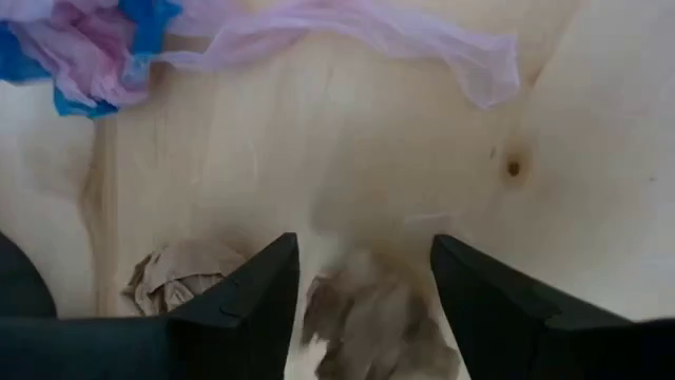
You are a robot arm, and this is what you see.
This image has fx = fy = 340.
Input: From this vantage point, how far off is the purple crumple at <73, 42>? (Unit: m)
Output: The purple crumple at <73, 42> sits about 0.105 m away.
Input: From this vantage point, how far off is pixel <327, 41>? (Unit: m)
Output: Pixel <327, 41> sits about 0.094 m away.
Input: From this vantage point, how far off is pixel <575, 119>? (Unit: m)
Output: Pixel <575, 119> sits about 0.085 m away.
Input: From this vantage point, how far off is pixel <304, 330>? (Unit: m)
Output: Pixel <304, 330> sits about 0.129 m away.
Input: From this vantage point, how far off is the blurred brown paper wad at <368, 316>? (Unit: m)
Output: The blurred brown paper wad at <368, 316> sits about 0.115 m away.
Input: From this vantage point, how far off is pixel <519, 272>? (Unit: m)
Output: Pixel <519, 272> sits about 0.077 m away.
